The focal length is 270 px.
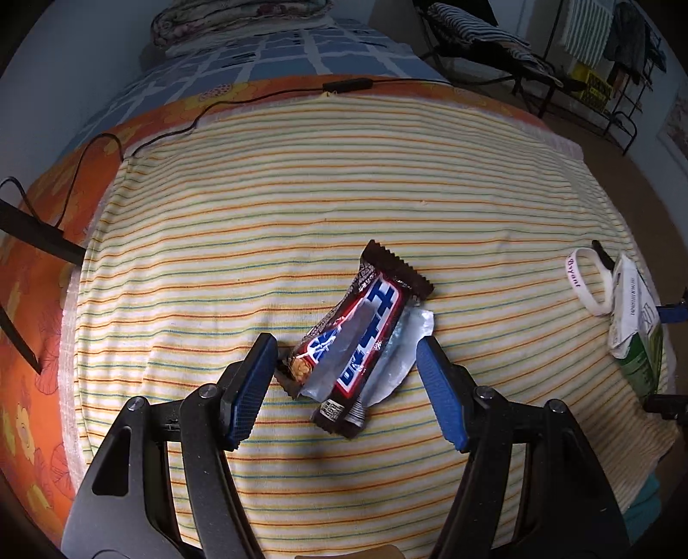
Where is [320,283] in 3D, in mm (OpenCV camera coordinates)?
(-12, 6, 137)

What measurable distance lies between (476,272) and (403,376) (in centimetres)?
7.7

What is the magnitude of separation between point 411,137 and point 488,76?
183.0cm

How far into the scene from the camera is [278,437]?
10.0 centimetres

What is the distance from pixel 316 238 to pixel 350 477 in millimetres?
126

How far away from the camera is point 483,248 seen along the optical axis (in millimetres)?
155

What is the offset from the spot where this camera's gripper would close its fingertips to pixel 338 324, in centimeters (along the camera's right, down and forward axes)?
(-0.3, -1.3, -1.9)

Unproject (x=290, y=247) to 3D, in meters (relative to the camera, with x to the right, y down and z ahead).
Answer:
(-0.031, -0.014, 0.145)

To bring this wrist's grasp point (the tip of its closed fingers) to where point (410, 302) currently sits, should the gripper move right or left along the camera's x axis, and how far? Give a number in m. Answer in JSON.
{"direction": "right", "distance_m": 0.031}

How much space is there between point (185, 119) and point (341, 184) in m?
0.251

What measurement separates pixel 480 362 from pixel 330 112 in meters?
0.228

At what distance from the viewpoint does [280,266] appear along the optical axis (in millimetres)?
140

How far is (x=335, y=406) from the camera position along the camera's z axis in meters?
0.101

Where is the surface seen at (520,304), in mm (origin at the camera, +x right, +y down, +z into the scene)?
(109, 20, 138)

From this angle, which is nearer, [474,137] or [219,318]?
[219,318]

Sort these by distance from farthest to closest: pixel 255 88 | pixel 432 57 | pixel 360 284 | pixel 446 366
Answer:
1. pixel 432 57
2. pixel 255 88
3. pixel 360 284
4. pixel 446 366

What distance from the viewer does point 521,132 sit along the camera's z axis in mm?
249

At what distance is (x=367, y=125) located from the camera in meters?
0.205

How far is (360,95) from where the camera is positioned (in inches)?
8.87

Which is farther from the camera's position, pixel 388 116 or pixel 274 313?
pixel 388 116

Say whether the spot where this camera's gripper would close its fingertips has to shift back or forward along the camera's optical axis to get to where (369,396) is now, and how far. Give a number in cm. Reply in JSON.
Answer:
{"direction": "back", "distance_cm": 2.3}

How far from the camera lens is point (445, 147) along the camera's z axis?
203 mm

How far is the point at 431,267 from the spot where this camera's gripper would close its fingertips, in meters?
0.064

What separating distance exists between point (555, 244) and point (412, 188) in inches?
5.08

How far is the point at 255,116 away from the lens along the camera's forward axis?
0.680ft

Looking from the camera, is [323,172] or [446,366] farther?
[323,172]

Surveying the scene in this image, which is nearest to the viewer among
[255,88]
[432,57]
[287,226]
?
[287,226]
